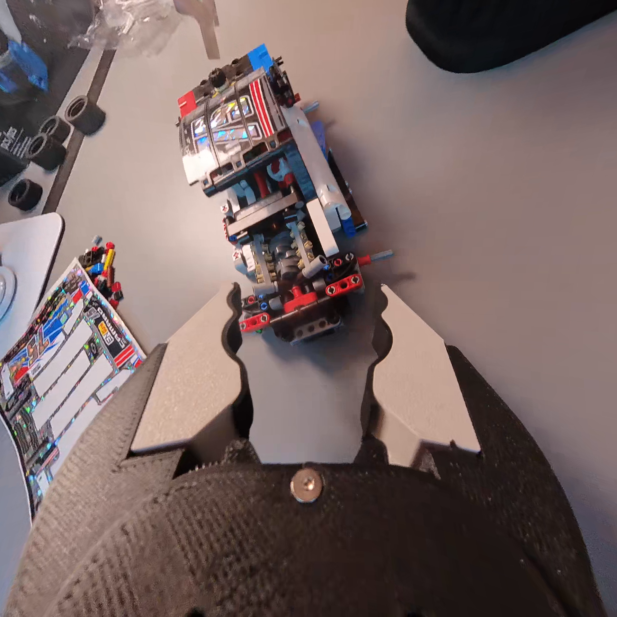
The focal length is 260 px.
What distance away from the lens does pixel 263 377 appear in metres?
0.19

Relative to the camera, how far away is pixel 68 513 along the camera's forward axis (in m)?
0.05

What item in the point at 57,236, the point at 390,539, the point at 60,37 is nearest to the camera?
the point at 390,539

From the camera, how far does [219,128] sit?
0.552 ft

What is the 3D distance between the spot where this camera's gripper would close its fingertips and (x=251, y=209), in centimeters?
6.6

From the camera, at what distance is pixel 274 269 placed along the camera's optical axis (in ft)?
0.57

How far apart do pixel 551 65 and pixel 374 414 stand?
0.28m

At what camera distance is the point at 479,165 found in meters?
0.18

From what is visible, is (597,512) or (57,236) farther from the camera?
(57,236)

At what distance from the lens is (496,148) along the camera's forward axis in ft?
0.59

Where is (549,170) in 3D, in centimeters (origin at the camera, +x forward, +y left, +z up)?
(16.7, -15.6, 8.9)

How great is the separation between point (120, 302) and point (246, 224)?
0.17 metres

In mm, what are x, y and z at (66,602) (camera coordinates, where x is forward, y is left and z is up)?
(37, 35, -43)

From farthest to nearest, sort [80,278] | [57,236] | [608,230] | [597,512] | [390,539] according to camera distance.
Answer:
[57,236] → [80,278] → [608,230] → [597,512] → [390,539]

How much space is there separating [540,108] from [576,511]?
244 mm

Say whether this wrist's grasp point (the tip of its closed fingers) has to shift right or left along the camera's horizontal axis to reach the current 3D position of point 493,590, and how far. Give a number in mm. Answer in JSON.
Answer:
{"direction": "right", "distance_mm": 28}

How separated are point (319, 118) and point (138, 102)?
0.888ft

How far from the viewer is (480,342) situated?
154 mm

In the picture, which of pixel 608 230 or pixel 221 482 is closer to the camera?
pixel 221 482

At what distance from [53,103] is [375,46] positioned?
486mm

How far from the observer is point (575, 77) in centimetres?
17.7

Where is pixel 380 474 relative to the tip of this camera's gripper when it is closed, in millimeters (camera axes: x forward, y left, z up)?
(-101, -14, -48)

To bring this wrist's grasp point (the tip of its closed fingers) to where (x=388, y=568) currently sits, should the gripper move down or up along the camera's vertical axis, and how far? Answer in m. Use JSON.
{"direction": "down", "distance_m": 0.055}

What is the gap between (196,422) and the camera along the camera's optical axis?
65 mm

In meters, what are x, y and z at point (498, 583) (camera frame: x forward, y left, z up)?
(0.039, -0.029, -0.042)

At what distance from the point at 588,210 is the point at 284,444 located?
0.778 ft
